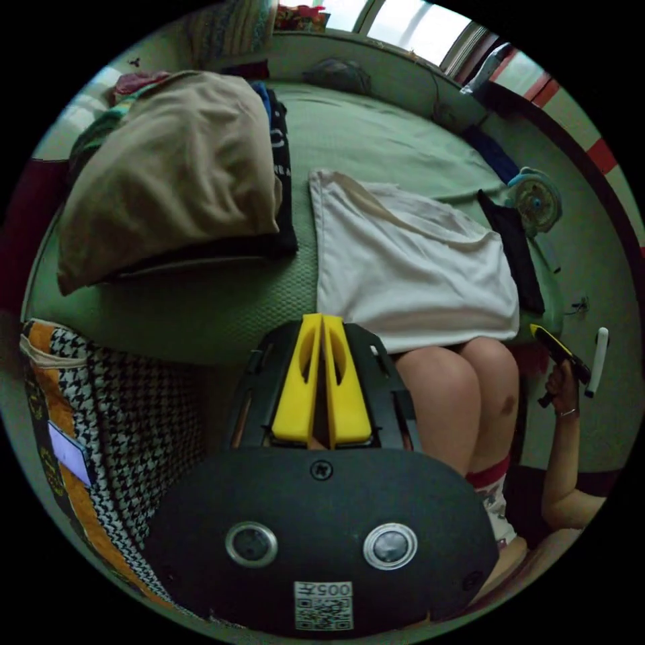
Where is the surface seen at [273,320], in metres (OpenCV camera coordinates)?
(-0.081, -0.013, 0.288)

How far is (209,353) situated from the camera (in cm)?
29.0

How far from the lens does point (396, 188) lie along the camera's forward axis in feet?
1.23

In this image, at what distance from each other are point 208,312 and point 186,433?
0.57 m

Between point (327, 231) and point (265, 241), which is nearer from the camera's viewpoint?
point (265, 241)

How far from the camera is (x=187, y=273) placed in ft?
0.83

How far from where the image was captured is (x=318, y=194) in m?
0.31

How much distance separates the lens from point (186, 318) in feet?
0.86

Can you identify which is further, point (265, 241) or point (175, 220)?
point (265, 241)

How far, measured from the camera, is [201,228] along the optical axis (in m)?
0.18

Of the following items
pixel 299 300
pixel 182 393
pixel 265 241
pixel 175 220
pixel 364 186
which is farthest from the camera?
pixel 182 393

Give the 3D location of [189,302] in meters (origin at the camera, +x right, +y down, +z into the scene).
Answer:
(-0.223, -0.042, 0.259)

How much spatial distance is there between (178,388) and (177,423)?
0.407 ft

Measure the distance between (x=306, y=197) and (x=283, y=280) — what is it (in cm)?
18.2

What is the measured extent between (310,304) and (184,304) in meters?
0.21

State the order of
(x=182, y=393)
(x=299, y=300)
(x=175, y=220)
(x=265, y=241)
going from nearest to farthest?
(x=175, y=220), (x=265, y=241), (x=299, y=300), (x=182, y=393)

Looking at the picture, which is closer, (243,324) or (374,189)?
(243,324)

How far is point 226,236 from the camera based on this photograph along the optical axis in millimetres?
203

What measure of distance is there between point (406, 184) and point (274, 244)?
16.46 inches

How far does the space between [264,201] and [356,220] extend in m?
0.18

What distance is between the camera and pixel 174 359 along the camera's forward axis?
0.930 feet

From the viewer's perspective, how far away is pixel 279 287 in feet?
0.95

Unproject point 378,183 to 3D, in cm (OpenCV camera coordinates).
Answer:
(12.7, -34.8, 36.5)
